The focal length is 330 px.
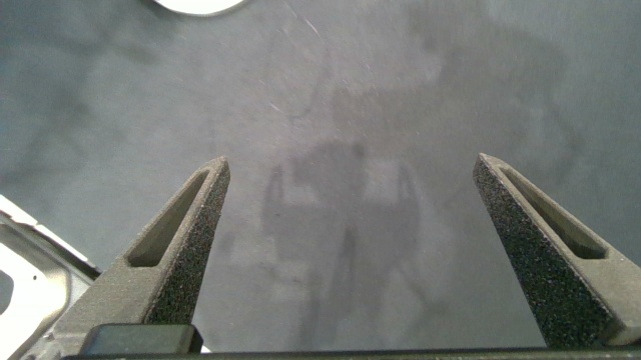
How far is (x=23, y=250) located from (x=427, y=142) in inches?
17.39

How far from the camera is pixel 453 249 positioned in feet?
0.890

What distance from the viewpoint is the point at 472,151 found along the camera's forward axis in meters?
0.263

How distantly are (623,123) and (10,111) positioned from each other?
506mm

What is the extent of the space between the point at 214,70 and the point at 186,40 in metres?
0.033

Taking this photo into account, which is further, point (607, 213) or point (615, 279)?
point (607, 213)

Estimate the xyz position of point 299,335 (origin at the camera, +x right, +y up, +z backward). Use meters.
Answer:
(-0.022, -0.136, -0.285)

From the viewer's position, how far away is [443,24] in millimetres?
254

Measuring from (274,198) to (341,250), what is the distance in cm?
7.1

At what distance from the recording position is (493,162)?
11.4cm

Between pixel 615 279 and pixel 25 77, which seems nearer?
pixel 615 279

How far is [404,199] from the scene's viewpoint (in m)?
0.269

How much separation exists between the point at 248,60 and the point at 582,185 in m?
0.289

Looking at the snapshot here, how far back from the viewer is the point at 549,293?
8.3 centimetres

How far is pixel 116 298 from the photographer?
6.8cm

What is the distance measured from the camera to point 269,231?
0.278 meters

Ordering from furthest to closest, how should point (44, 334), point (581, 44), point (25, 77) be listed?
1. point (44, 334)
2. point (25, 77)
3. point (581, 44)

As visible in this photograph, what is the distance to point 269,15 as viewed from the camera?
259 millimetres

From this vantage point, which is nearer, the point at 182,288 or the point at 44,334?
the point at 182,288

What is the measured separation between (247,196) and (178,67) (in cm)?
12.1

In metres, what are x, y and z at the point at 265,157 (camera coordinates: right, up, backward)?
(-0.049, 0.019, -0.272)

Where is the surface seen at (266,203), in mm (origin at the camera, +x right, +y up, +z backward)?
(-49, -19, -275)

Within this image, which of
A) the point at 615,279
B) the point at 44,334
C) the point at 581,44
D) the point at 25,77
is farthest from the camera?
the point at 44,334
